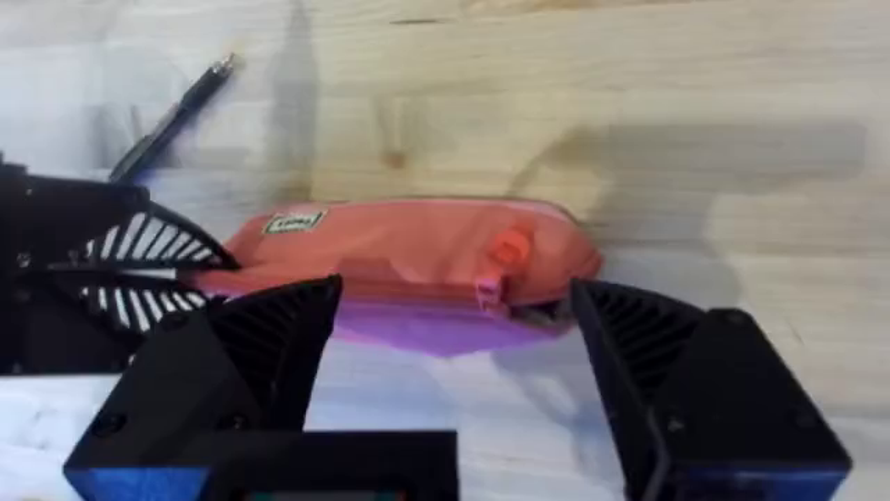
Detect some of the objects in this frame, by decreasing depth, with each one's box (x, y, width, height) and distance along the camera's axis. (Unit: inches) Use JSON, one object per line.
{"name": "black pen", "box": [108, 54, 127, 130], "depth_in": 14.2}
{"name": "pink pencil case", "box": [189, 199, 413, 157], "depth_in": 9.3}

